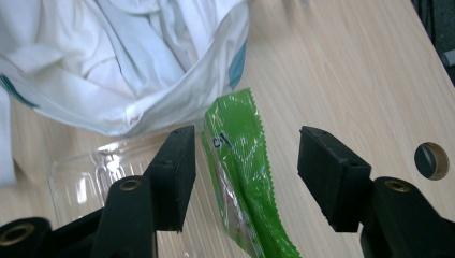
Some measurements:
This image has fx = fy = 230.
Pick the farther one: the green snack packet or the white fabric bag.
The white fabric bag
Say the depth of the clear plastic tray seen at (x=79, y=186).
25.7 cm
